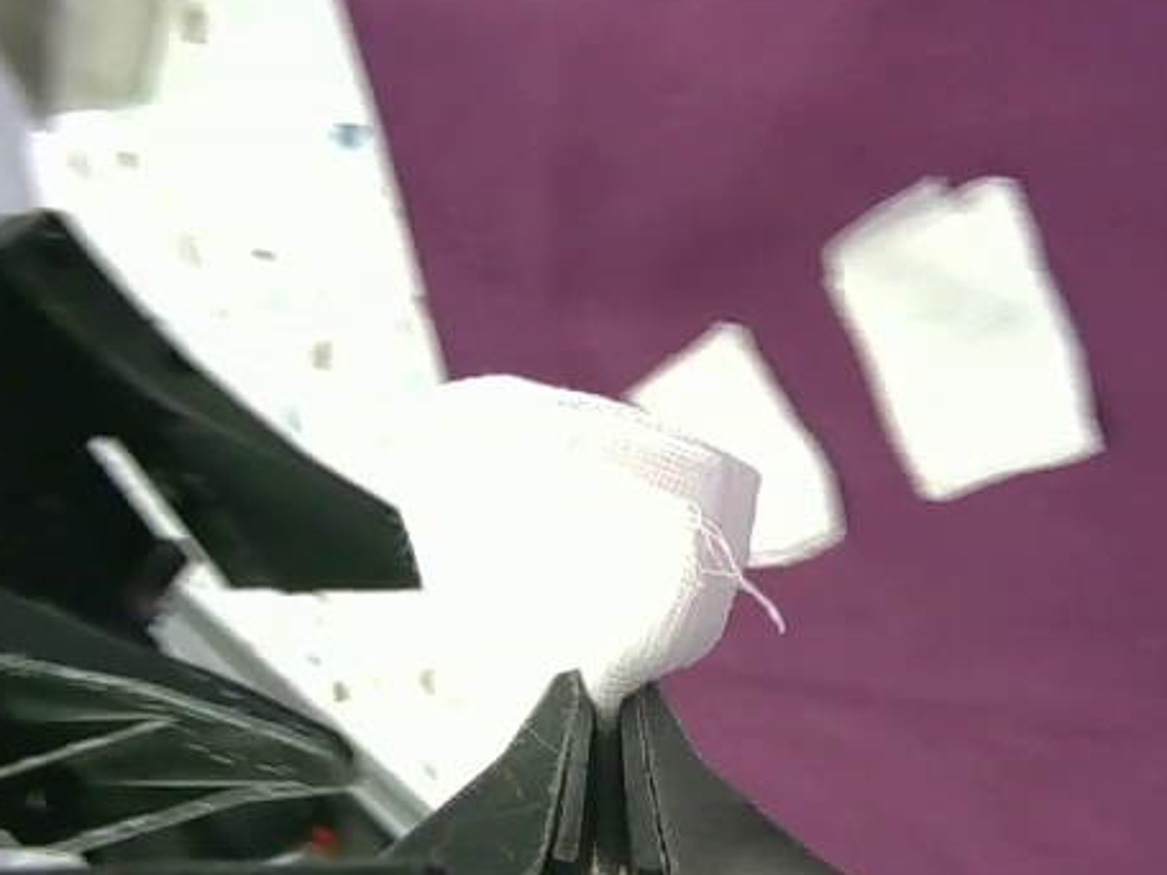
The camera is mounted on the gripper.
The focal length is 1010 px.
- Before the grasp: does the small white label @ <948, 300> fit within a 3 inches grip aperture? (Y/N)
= Y
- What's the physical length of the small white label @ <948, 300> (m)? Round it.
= 0.07
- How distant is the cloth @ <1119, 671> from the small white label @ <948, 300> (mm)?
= 99
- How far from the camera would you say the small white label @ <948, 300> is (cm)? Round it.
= 24
